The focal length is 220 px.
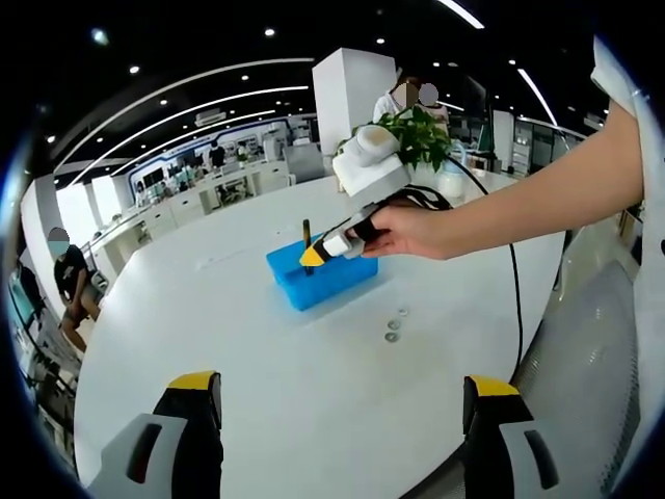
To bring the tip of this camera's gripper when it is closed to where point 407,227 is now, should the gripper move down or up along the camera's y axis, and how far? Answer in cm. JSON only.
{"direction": "up", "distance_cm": 10.1}

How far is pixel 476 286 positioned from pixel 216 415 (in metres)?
0.383

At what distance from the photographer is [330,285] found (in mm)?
332

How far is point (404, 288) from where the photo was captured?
345 mm

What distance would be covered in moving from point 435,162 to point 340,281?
583 mm

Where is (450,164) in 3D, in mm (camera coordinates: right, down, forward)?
(385, -374, 664)

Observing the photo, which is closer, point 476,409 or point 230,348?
point 476,409

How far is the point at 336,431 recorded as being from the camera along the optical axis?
0.175m

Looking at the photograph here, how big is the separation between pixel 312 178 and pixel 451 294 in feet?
7.769

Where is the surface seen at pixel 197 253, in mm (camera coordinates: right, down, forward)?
(-440, -45, 553)

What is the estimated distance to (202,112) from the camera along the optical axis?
3.219 metres

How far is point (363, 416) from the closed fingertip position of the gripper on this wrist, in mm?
119

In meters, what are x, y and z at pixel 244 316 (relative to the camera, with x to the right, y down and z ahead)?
(-0.161, 0.079, 0.324)

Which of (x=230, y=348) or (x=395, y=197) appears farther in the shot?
(x=230, y=348)

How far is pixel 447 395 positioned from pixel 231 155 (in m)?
5.541

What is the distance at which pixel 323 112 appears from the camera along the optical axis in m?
2.791

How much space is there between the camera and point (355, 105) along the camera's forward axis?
7.800 feet

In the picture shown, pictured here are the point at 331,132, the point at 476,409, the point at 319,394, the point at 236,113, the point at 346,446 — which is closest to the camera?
the point at 476,409

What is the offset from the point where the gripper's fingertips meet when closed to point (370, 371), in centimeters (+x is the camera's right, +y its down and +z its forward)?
(2.7, 6.1, 11.6)

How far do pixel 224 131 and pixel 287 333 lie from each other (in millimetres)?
5555

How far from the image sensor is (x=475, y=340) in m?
0.241

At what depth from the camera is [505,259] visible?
1.234 ft

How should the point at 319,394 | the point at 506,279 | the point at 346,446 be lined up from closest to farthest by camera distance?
the point at 346,446, the point at 319,394, the point at 506,279

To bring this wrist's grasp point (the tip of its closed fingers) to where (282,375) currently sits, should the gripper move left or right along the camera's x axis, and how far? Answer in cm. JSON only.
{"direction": "left", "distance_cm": 7.8}

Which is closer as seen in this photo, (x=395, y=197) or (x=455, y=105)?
(x=395, y=197)

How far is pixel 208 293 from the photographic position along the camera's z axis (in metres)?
0.383

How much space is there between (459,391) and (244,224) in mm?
740
